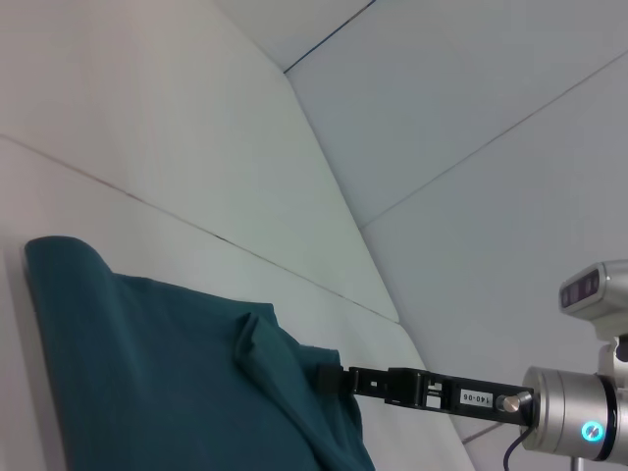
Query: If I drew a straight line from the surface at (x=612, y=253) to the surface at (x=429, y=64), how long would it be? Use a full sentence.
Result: The vector from the surface at (x=612, y=253) to the surface at (x=429, y=64) has a length of 43.8 centimetres.
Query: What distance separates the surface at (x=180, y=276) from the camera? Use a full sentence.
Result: The distance from the camera to the surface at (x=180, y=276) is 45.1 centimetres.
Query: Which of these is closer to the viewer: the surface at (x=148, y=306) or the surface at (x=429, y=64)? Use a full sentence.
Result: Comparing the surface at (x=148, y=306) with the surface at (x=429, y=64), the nearer to the camera is the surface at (x=148, y=306).
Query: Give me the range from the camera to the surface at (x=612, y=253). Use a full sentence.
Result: In camera coordinates, the surface at (x=612, y=253) has a depth of 82.1 centimetres.
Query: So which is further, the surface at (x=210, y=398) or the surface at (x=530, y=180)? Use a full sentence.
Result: Comparing the surface at (x=530, y=180) and the surface at (x=210, y=398), the more distant object is the surface at (x=530, y=180).
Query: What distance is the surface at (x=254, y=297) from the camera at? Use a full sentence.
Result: The camera sees the surface at (x=254, y=297) at a depth of 53.8 centimetres.
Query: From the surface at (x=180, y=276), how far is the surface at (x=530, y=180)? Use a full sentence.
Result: Between the surface at (x=180, y=276) and the surface at (x=530, y=180), the distance is 63.5 centimetres.
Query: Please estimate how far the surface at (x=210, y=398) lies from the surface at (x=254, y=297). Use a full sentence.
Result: The estimated distance from the surface at (x=254, y=297) to the surface at (x=210, y=398) is 15.2 centimetres.
